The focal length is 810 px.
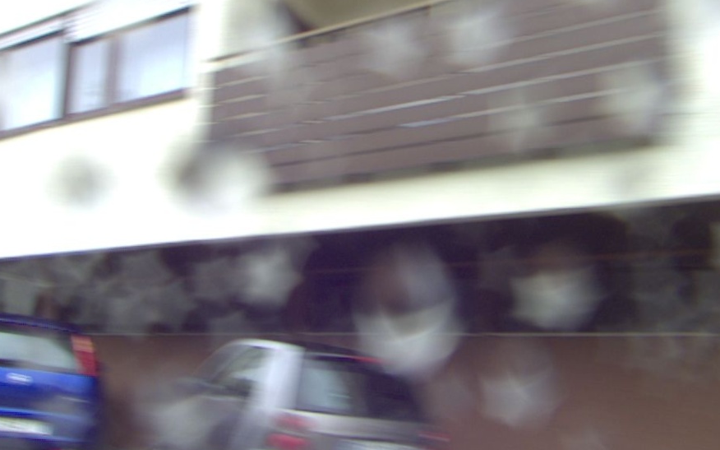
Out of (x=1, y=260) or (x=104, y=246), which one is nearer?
(x=104, y=246)

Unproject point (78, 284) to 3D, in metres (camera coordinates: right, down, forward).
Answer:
(-3.89, 0.77, 10.98)

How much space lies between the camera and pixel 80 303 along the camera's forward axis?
11.1m

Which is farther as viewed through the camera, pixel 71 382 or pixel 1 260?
pixel 1 260

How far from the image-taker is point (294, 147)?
692cm

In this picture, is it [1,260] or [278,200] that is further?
[1,260]

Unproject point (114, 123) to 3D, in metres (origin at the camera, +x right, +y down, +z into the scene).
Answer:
(-2.53, -0.99, 8.45)

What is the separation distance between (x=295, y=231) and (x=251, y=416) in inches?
66.5

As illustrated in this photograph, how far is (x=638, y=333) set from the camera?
701 cm

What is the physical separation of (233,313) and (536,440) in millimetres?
3931

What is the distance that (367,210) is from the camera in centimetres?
660

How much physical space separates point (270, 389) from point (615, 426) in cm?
308

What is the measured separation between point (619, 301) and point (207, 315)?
4.85m

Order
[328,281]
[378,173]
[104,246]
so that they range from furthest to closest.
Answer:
1. [328,281]
2. [104,246]
3. [378,173]

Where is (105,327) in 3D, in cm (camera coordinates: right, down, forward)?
(-340, 131, 1060)

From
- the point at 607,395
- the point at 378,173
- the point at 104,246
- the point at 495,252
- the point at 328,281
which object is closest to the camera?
the point at 378,173

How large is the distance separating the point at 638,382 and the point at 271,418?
3.22 m

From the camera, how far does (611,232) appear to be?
7323 millimetres

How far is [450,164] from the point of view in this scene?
6275mm

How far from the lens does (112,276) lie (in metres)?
10.2

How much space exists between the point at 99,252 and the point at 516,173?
184 inches

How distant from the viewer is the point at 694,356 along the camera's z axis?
22.1 feet

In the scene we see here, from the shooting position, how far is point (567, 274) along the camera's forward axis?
7543 millimetres
